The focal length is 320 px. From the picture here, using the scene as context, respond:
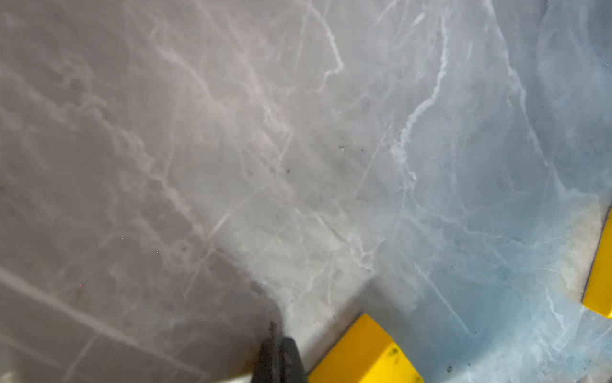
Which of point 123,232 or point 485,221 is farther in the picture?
point 485,221

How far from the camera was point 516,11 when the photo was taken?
113 millimetres

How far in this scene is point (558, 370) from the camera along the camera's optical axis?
22.9 cm

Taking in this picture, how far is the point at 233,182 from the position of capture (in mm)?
78

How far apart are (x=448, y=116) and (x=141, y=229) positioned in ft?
0.321

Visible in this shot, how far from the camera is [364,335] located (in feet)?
0.359

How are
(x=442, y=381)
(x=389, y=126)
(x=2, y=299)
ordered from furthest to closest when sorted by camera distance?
(x=442, y=381), (x=389, y=126), (x=2, y=299)

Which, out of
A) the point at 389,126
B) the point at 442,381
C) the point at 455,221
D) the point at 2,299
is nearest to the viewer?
the point at 2,299

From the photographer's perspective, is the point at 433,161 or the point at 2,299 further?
the point at 433,161

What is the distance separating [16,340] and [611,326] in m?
0.349

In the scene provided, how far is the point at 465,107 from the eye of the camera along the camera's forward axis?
113 millimetres

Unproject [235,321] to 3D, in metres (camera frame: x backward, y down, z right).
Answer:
(-0.090, 0.033, -0.020)

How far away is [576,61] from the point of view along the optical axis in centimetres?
14.0

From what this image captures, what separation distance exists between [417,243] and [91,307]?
0.330ft

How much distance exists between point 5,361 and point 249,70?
0.254ft

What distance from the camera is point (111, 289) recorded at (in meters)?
0.070

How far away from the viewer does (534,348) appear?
20.0 centimetres

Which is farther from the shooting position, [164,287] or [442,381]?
[442,381]

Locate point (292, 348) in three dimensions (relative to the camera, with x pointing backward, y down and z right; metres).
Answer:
(-0.092, 0.041, -0.004)

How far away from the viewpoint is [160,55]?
0.062 metres

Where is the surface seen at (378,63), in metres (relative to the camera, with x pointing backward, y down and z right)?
(-0.090, -0.033, 0.020)

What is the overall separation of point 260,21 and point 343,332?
9.4 centimetres

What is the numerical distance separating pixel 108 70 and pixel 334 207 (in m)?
0.065
